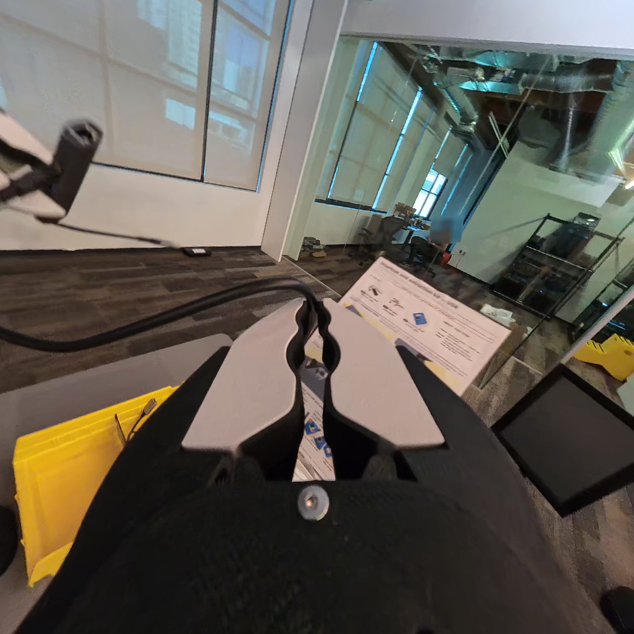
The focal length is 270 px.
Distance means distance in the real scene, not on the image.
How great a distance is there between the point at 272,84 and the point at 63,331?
9.941ft

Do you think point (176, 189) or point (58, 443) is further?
point (176, 189)

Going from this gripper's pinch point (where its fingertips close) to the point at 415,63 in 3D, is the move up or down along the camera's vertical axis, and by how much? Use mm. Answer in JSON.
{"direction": "up", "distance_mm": 3761}

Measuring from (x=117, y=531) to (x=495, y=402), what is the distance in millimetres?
3042

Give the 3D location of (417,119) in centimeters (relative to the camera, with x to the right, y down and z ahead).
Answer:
(186.9, -366.7, 492.7)

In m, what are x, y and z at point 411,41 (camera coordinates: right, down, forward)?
(0.822, -2.390, 2.310)

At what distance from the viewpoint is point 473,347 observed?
0.46 m

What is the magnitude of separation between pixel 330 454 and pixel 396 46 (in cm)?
506.6

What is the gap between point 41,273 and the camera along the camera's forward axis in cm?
202.1

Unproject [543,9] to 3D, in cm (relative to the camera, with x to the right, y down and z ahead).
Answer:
(148.2, -201.2, 174.2)

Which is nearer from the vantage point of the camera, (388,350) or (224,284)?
(388,350)

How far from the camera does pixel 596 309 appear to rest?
14.966 feet

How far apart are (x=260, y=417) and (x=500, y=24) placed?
306.4cm

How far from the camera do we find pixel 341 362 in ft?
0.29

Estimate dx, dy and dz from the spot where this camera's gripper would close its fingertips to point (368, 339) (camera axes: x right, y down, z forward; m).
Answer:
(0.020, 0.015, -0.045)

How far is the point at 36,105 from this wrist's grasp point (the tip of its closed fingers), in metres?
2.94

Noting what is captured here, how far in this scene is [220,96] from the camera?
2565 mm

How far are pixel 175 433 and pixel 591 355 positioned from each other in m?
5.80

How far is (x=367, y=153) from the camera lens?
450.4cm

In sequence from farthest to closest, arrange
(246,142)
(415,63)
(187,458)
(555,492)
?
(415,63) → (246,142) → (555,492) → (187,458)

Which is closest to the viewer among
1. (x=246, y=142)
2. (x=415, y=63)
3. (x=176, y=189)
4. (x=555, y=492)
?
(x=555, y=492)

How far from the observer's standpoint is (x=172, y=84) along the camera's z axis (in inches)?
89.59

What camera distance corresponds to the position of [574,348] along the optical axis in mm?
2979

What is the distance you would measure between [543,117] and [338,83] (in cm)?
427.7

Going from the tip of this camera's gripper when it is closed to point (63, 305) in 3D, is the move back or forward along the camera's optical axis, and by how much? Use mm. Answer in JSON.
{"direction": "forward", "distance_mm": 1681}

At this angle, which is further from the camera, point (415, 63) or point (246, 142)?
point (415, 63)

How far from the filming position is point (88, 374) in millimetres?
697
